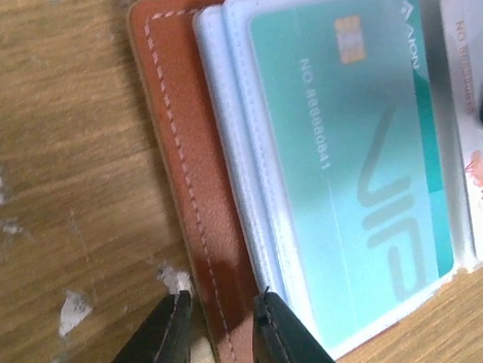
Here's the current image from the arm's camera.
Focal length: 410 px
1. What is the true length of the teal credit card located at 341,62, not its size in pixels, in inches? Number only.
3.3
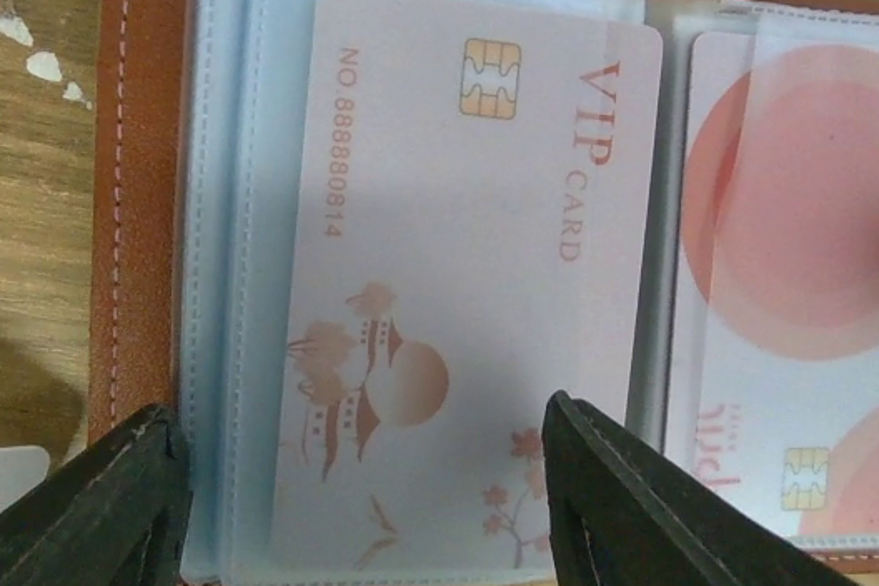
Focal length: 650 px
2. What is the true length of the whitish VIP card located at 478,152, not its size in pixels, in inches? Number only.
3.3
